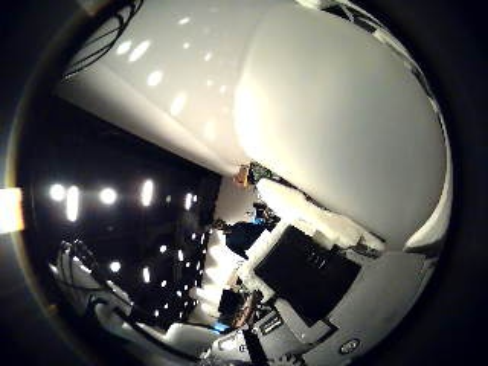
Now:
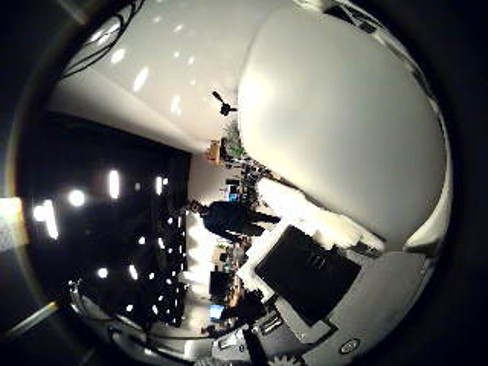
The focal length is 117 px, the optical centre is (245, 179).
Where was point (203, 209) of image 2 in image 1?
[227, 228]
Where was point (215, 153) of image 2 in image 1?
[244, 176]
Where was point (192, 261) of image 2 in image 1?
[208, 280]
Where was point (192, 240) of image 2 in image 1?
[212, 259]
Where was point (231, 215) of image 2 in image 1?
[252, 236]
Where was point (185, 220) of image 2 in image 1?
[208, 238]
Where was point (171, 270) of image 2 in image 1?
[184, 284]
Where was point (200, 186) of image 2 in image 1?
[227, 208]
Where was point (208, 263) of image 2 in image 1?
[223, 284]
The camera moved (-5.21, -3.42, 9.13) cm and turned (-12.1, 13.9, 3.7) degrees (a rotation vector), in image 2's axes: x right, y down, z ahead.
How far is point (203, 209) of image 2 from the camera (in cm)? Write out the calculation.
Match in image 1: (227, 228)
Lens distortion: small
Without the rotation = (227, 228) rotated by (12.1, -13.9, -3.7) degrees = (201, 205)
Shift in y = 205 − 209 = -4 px, too small to triangulate
Estimated depth ≈ 156.3 cm
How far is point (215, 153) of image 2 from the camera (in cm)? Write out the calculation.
Match in image 1: (244, 176)
Lens distortion: small
Without the rotation = (244, 176) rotated by (12.1, -13.9, -3.7) degrees = (213, 151)
Shift in x = 213 − 215 = -2 px, too small to triangulate
Estimated depth ≈ 222.4 cm
